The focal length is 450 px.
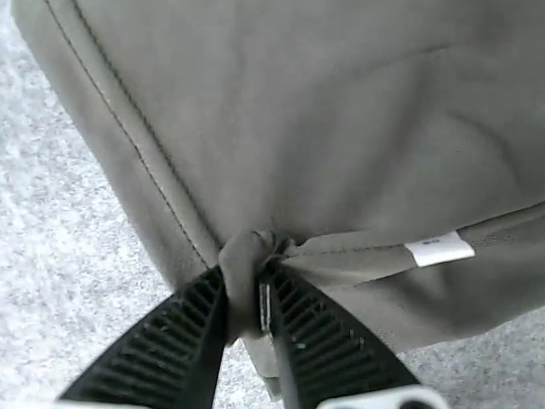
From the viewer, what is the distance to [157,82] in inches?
5.56

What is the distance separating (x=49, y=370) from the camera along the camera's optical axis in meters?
0.193

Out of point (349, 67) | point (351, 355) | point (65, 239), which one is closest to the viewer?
point (351, 355)

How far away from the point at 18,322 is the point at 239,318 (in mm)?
114

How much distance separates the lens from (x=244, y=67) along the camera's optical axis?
0.138 metres

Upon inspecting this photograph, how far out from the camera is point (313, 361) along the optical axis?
90 millimetres

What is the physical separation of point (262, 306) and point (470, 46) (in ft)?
0.326

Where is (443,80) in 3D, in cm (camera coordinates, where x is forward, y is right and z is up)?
(14.0, 5.3, 3.8)

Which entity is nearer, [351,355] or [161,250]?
[351,355]

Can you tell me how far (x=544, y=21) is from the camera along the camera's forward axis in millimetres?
134

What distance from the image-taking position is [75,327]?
0.185 m

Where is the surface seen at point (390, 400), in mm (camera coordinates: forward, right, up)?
(76, 20, -33)

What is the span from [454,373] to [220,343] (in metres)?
0.121

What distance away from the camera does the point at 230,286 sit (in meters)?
0.122

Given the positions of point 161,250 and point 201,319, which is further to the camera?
point 161,250

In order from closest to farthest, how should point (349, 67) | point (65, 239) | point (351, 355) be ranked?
1. point (351, 355)
2. point (349, 67)
3. point (65, 239)

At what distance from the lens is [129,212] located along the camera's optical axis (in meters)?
0.154

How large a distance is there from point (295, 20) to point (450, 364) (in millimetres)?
147

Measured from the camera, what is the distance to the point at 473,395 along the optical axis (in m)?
0.192

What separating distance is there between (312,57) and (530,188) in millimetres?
82

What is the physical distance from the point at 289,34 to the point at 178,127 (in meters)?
0.046

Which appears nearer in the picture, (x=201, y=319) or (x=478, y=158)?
(x=201, y=319)

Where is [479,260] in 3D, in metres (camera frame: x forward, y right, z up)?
(0.156, 0.071, -0.019)
